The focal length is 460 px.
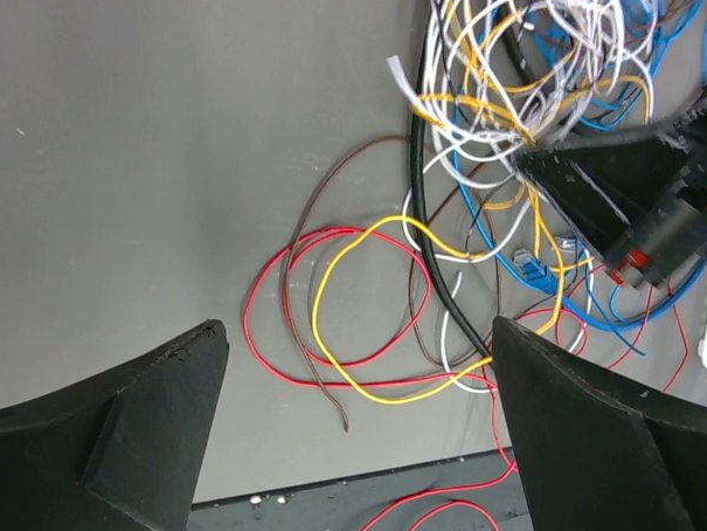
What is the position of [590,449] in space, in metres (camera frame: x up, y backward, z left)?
(-0.034, -0.084, -0.044)

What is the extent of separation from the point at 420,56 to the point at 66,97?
159 millimetres

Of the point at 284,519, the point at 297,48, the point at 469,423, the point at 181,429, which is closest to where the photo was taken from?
the point at 181,429

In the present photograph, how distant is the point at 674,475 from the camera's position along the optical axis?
6.2 cm

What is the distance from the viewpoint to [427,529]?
32.0cm

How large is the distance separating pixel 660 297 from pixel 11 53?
0.455 m

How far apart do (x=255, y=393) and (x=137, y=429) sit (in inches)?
5.95

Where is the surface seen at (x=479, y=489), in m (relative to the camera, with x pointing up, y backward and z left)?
(-0.167, -0.337, -0.094)

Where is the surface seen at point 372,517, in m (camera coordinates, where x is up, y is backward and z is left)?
(-0.165, -0.295, -0.012)

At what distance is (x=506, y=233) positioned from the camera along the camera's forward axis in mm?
286

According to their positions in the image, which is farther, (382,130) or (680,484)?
(382,130)

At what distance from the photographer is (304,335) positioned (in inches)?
9.51

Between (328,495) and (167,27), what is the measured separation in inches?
10.19

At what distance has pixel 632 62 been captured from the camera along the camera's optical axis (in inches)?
11.50

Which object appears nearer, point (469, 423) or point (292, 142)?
point (292, 142)

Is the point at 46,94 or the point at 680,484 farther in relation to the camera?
the point at 46,94

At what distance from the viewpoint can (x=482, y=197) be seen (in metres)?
0.269

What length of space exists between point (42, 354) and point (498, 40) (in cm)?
26.7

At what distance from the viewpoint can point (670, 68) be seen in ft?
1.041

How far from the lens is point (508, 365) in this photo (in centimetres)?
13.0

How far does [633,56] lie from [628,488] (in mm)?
286

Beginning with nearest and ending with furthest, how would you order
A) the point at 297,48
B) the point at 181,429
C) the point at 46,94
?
the point at 181,429, the point at 46,94, the point at 297,48

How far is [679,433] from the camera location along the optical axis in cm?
6.1
